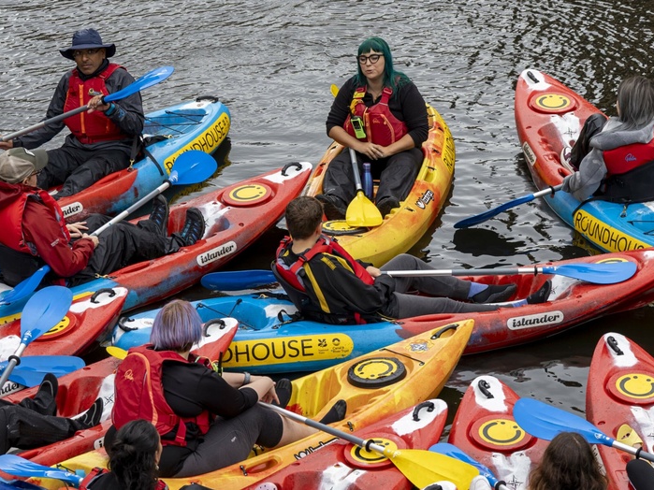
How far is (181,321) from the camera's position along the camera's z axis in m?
9.10

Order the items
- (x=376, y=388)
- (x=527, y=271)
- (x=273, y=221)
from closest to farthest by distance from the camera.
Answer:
1. (x=376, y=388)
2. (x=527, y=271)
3. (x=273, y=221)

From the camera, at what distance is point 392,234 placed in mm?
14628

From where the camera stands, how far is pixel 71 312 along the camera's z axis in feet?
42.9

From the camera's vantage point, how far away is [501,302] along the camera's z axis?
1320cm

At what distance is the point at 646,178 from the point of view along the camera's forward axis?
47.5 ft

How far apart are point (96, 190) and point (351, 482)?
7.71 m

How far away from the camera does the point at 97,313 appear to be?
13085mm

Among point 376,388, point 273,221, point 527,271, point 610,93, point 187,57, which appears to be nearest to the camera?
point 376,388

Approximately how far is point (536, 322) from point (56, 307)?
3270 millimetres

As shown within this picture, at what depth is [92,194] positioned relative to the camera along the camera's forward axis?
54.0 feet

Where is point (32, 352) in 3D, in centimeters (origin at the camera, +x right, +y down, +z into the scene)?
(-202, 73, 1248)

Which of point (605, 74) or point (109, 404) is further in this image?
point (605, 74)

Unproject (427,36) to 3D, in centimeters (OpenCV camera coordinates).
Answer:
(133, -277, 2421)

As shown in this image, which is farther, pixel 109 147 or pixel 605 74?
pixel 605 74

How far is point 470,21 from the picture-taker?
24.8m

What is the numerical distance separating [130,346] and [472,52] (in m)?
11.5

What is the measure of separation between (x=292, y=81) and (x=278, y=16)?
3511 mm

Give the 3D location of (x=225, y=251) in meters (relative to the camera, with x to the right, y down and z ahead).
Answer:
(-0.84, 0.05, 15.17)

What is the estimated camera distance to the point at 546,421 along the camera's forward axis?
30.9 ft

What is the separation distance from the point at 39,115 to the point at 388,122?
7.36m

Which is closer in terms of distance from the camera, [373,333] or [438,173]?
[373,333]

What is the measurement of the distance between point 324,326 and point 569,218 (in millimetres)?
4005
